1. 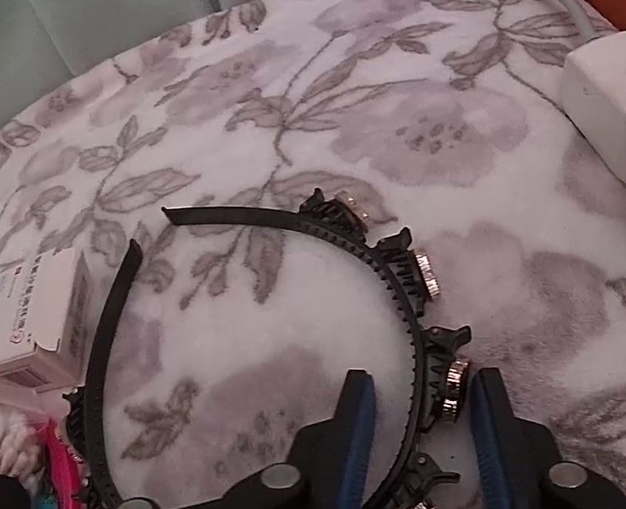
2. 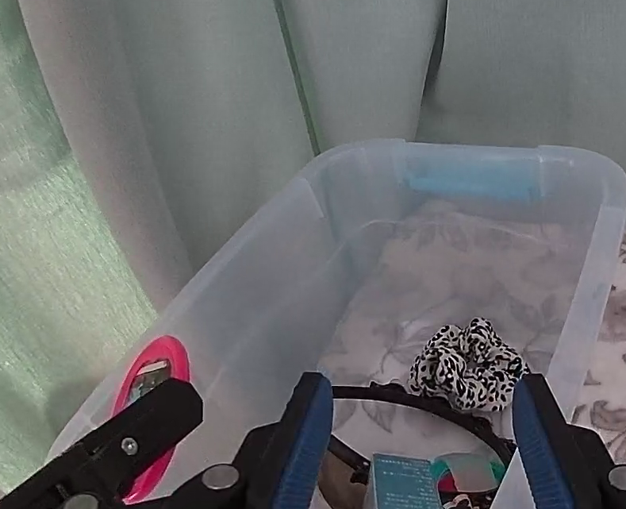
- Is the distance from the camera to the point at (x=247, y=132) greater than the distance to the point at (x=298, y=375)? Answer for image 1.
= yep
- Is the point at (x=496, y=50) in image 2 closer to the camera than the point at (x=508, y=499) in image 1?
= nope
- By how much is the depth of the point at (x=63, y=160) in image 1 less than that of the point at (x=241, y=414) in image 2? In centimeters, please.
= 4.6
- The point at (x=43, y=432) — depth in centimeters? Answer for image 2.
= 35.0
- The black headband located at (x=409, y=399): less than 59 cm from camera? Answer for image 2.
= yep
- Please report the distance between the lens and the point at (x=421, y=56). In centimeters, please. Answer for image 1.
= 20.6
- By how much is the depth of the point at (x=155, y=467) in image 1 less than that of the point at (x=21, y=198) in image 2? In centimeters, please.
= 17.5
